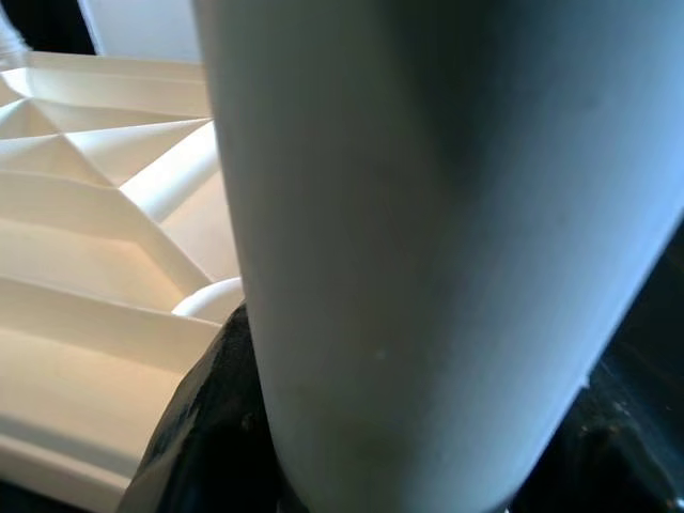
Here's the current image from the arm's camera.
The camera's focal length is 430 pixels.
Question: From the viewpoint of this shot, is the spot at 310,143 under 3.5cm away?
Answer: Nope.

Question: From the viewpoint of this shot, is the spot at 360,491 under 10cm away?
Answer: Yep.

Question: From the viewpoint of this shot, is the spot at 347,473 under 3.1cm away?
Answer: Nope.

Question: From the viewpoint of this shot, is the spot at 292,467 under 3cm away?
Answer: Nope.

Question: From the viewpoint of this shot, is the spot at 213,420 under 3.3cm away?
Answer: Nope.

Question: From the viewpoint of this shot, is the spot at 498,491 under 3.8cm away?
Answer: Nope.

